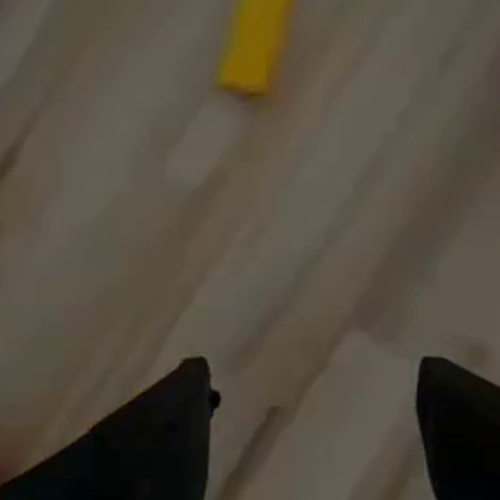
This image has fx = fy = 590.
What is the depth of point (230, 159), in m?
0.29
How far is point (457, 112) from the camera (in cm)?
28.8
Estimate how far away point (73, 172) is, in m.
0.29
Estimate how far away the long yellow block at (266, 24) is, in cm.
28.4
